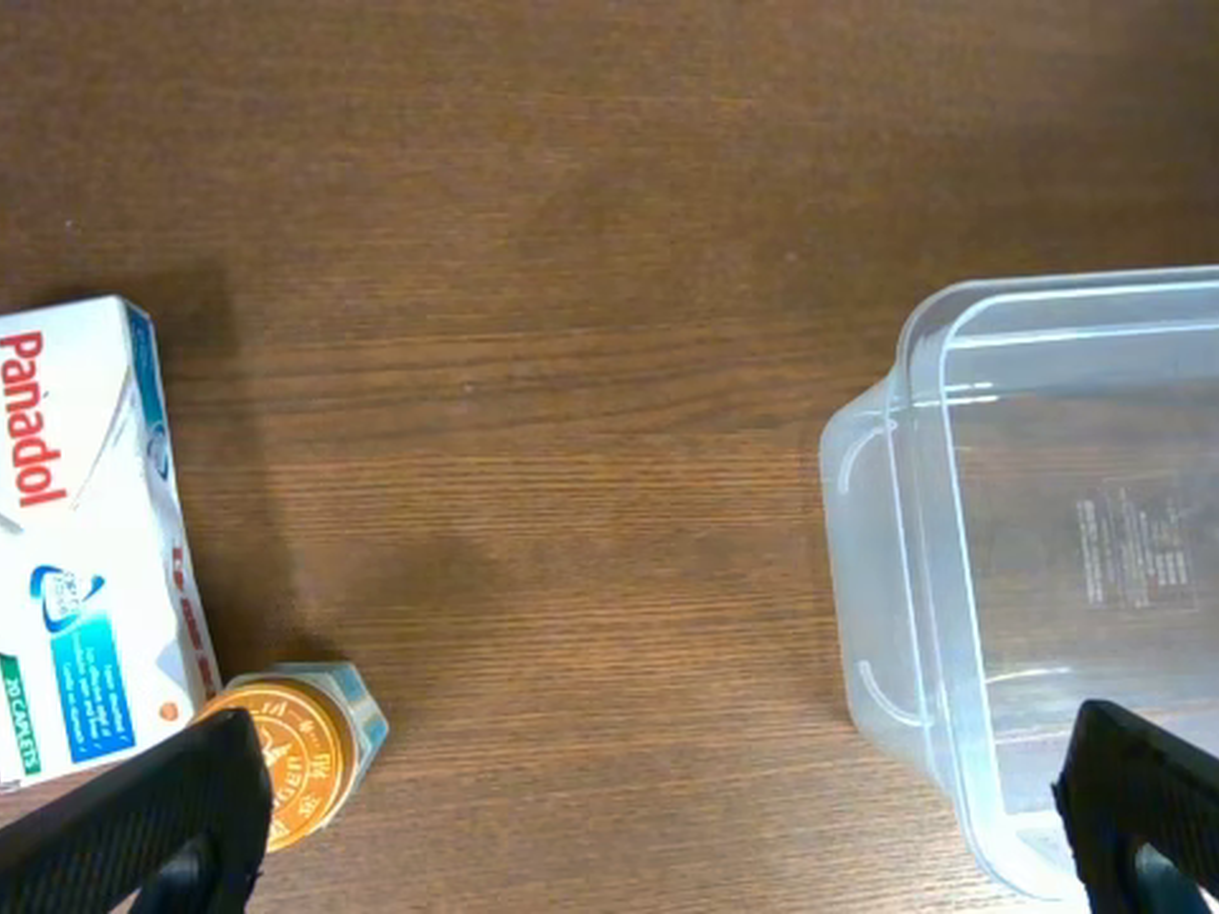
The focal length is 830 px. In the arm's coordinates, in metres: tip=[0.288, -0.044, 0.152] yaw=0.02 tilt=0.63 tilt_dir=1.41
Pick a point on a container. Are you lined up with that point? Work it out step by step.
Container: at (1154, 460)
Spot straight below the gripper: (599, 652)
Offset right in the image: about 0.196 m
Offset up in the image: about 0.067 m
Image right, in the arm's axes = (cos(yaw), sin(yaw)) = (cos(0.02), sin(0.02)) = (1.000, 0.020)
Image up, in the arm's axes = (-sin(yaw), cos(yaw)) = (-0.020, 1.000)
Move = offset right * image right + offset up * image up = 0.196 * (1.000, 0.020) + 0.067 * (-0.020, 1.000) = (0.195, 0.071) m
Target = tip + move = (0.288, -0.044) + (0.195, 0.071) = (0.483, 0.027) m
Length of the move = sqrt(0.195^2 + 0.071^2) = 0.208 m
Lined up (within 0.02 m)? 0.208 >= 0.02, so no
